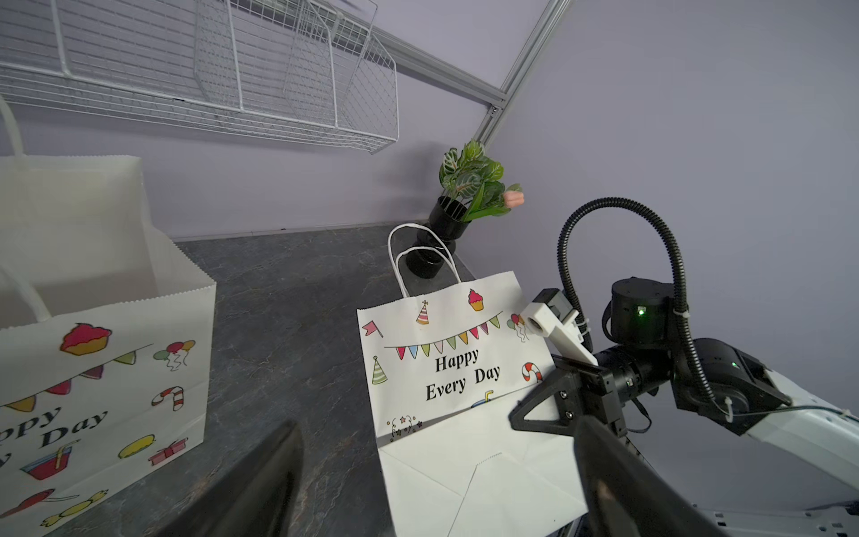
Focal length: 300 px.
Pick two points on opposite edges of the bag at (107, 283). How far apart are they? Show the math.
Physical size: about 29.8 cm
Opposite edges: (107, 157), (107, 496)
Apparent size = 496 - 157 = 339 px
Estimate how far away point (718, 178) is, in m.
0.554
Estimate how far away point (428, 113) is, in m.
0.692
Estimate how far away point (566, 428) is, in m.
0.309
